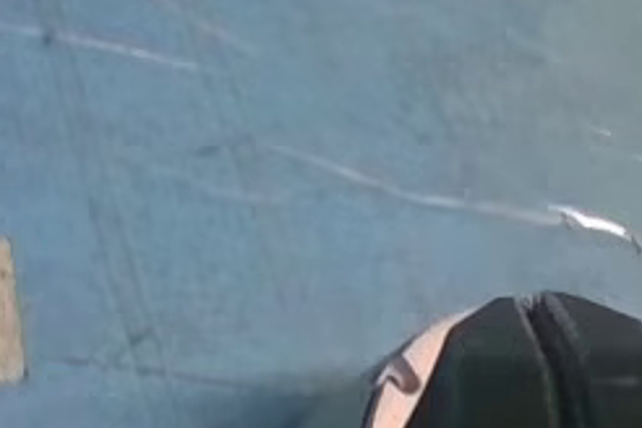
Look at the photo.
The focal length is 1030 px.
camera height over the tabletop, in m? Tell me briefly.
The lens's height over the tabletop is 0.138 m.
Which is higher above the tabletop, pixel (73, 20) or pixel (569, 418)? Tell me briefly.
Of pixel (73, 20) and pixel (569, 418), pixel (569, 418) is higher.
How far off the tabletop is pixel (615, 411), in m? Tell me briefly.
Pixel (615, 411) is 0.100 m above the tabletop.
